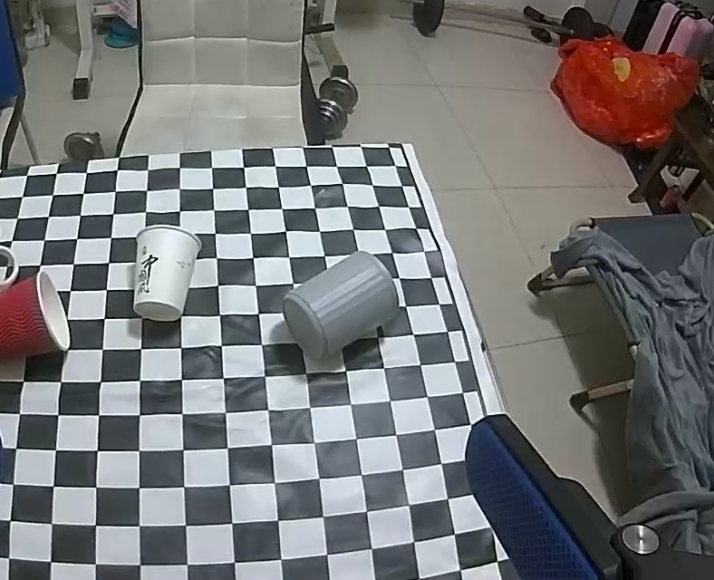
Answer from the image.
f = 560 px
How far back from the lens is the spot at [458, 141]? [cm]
approximately 206.5 centimeters

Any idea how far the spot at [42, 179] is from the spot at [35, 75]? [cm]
approximately 162.3 centimeters

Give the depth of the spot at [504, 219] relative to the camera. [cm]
approximately 187.7 centimeters

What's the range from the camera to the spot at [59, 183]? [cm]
approximately 67.7 centimeters

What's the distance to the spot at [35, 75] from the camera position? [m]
approximately 1.865 meters

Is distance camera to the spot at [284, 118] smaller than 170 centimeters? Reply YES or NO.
YES

